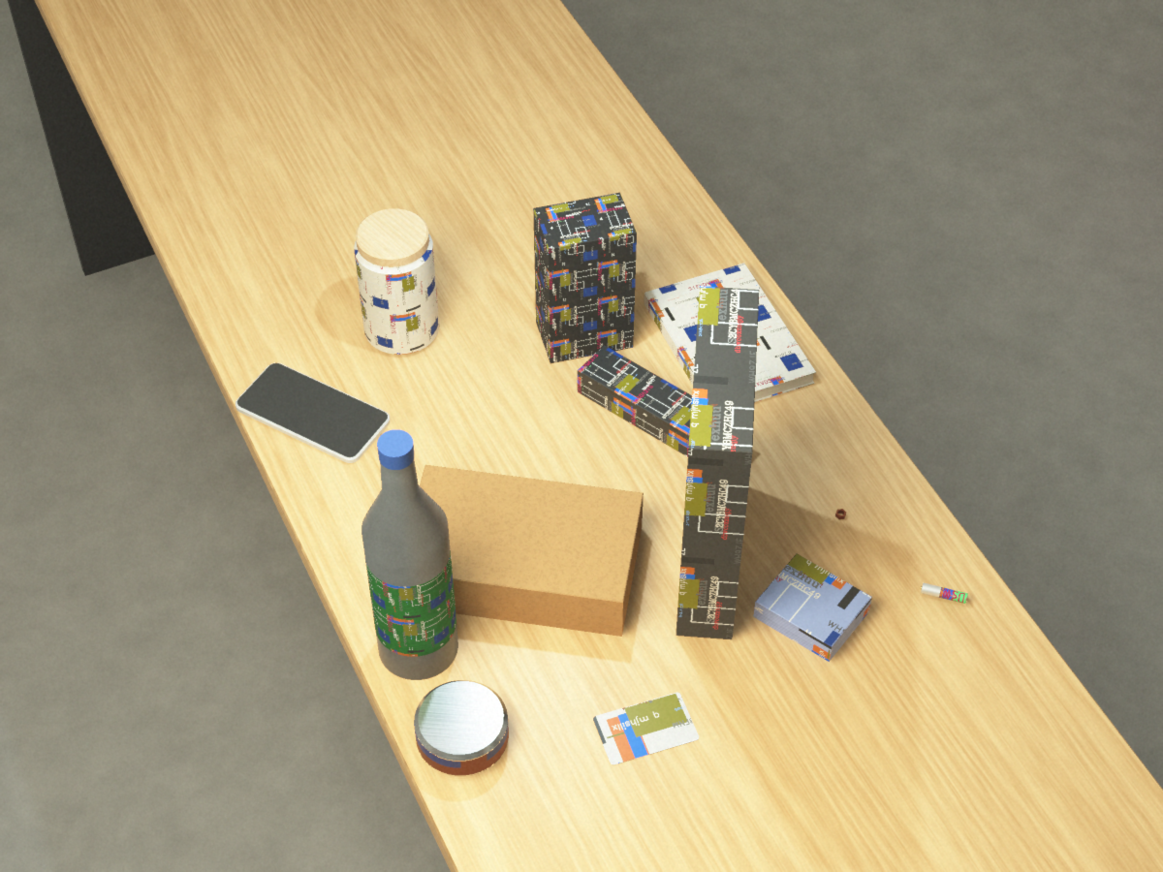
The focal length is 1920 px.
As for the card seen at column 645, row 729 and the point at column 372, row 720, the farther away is the point at column 372, row 720.
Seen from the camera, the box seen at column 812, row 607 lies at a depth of 1.8 metres.
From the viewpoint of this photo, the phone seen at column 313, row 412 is 2.0 metres away.
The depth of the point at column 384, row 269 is 2.0 metres.
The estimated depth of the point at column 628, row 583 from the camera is 1.8 metres.
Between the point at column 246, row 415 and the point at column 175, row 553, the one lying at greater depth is the point at column 175, row 553.
